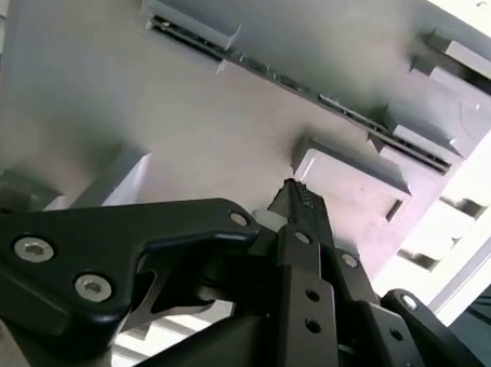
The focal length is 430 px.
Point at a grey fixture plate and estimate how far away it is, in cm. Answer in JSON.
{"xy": [92, 84], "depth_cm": 19.8}
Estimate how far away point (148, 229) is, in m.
0.10
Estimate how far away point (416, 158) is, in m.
0.18
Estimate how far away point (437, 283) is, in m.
0.26
